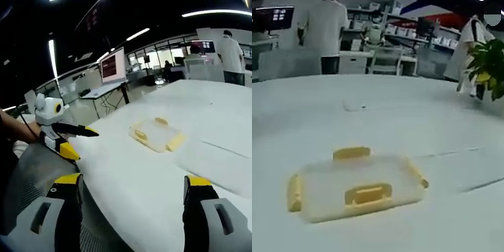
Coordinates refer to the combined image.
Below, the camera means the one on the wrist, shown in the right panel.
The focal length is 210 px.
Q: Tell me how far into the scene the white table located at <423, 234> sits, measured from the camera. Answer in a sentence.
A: The image puts the white table located at <423, 234> at a depth of 21.2 centimeters.
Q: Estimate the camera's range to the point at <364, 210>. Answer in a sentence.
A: The estimated depth of the point at <364, 210> from the camera is 23.7 centimeters.
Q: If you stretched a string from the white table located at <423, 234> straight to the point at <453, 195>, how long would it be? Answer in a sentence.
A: The estimated distance from the point at <453, 195> to the white table located at <423, 234> is 9.6 centimeters.
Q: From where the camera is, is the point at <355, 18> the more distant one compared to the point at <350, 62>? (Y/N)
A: Y.
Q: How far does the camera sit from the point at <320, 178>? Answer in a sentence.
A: The distance from the camera to the point at <320, 178> is 29.6 centimeters.
